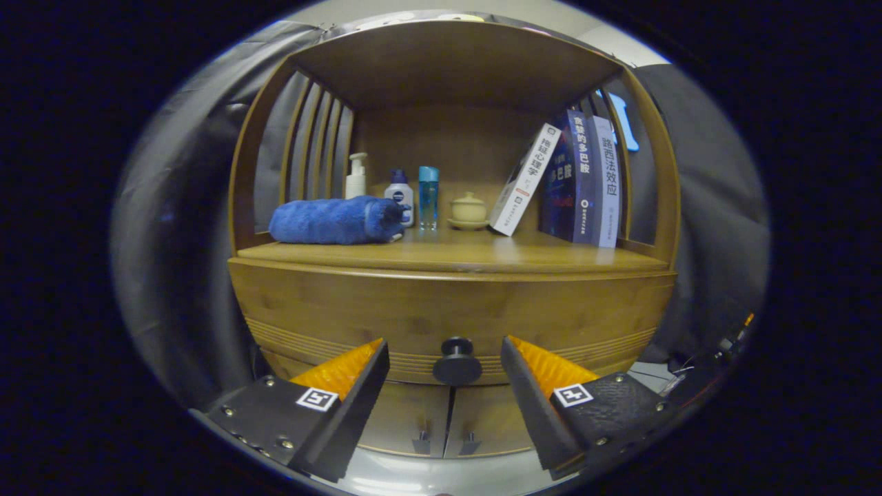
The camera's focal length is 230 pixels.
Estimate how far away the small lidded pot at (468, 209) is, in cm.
42.7
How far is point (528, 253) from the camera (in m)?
0.222
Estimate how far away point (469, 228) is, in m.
0.416
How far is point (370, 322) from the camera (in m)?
0.179
